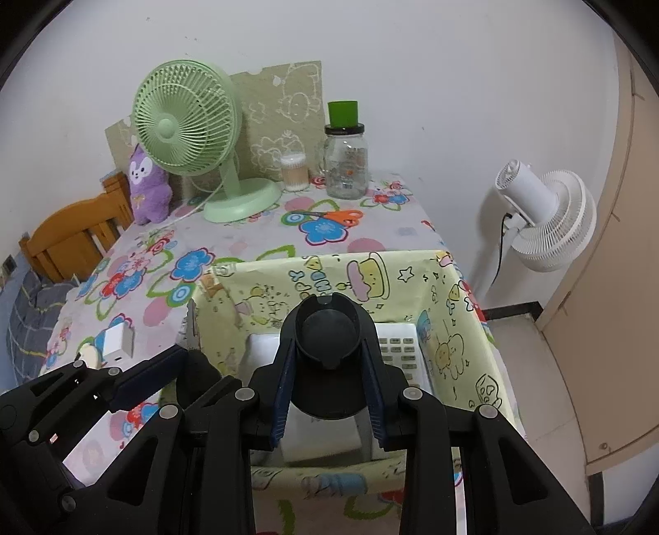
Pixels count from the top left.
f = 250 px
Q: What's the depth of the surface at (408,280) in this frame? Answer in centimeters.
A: I'd estimate 19.7 centimeters.
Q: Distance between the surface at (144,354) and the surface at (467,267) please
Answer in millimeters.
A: 897 millimeters or so.
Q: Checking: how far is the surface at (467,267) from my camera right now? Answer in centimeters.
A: About 77.8 centimeters from the camera.
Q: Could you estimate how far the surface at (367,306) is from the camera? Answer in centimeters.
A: It's about 21.3 centimeters away.
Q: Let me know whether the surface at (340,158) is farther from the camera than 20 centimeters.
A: yes
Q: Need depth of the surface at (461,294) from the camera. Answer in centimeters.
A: The camera is 15.5 centimeters from the surface at (461,294).
